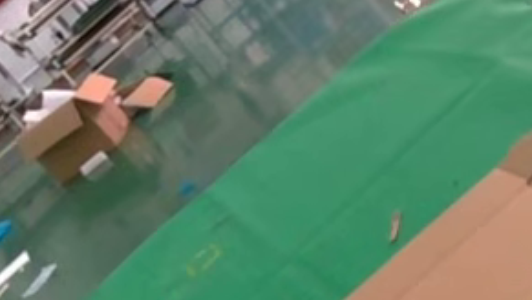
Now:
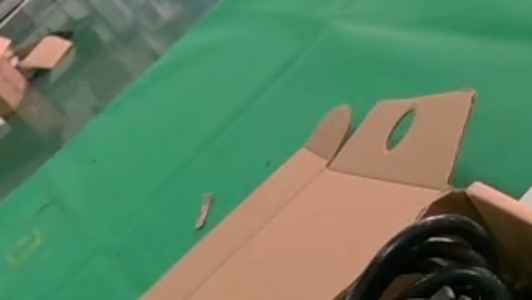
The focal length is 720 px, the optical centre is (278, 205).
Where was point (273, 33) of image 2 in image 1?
[438, 69]
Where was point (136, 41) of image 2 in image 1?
[228, 84]
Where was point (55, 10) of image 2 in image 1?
[153, 53]
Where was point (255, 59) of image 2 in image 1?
[423, 92]
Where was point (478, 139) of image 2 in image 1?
out of view
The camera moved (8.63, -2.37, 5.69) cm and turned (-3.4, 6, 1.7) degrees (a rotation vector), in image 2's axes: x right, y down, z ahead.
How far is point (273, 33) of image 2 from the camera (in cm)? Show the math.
Match in image 1: (438, 69)
Lens distortion: small
Corrected for the turn = (438, 69) rotated by (3.4, -6, -1.7) degrees = (357, 23)
Parallax in x = 357 - 273 = 84 px
Pixels from centre = 357 - 278 = 79 px
Depth = (focal length · move right - pixels from centre · move ahead) / parallax = (720 · 8.63 - 79 · 5.69) / 84 = (6213.6 - 449.51) / 84 = 5764.09 / 84 = 68.6 cm
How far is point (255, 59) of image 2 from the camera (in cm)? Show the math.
Match in image 1: (423, 92)
Lens distortion: small
Corrected for the turn = (423, 92) rotated by (3.4, -6, -1.7) degrees = (343, 47)
Parallax in x = 343 - 255 = 88 px
Pixels from centre = 343 - 278 = 65 px
Depth = (focal length · move right - pixels from centre · move ahead) / parallax = (720 · 8.63 - 65 · 5.69) / 88 = (6213.6 - 369.85) / 88 = 5843.75 / 88 = 66.4 cm
